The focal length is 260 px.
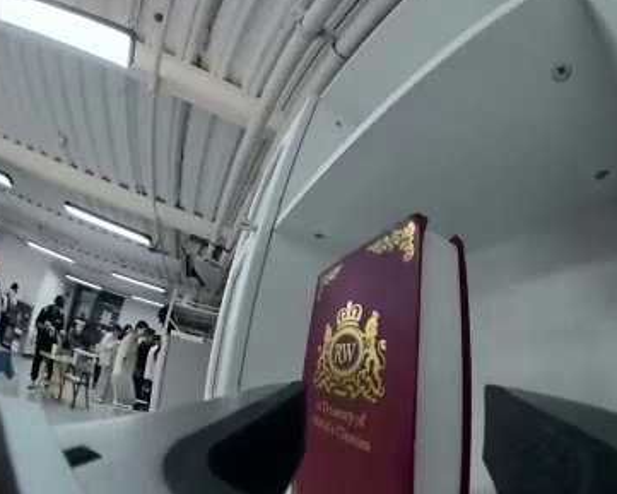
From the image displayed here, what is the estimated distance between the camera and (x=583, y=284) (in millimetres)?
164

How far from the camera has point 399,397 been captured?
0.350 ft

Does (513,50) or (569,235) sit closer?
(513,50)

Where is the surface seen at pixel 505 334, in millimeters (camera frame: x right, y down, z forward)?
(225, 105, 234)

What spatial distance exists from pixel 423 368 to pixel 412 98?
0.573 feet

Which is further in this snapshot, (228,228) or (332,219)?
(228,228)

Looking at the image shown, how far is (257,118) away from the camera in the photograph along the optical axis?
4.546ft

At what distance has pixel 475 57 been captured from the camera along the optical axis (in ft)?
0.387

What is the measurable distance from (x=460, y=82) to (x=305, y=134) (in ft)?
1.174

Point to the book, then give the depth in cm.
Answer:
(370, 423), 11.9 cm

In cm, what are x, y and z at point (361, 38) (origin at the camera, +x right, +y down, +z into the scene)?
(15.5, -82.8, 86.5)

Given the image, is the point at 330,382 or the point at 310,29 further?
the point at 310,29

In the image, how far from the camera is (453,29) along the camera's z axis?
0.303 meters

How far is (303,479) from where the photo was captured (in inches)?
6.50

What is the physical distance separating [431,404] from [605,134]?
9.58 inches

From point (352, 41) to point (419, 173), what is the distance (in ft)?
3.295

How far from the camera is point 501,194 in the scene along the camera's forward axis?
207mm

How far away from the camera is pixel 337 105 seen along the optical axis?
20.02 inches
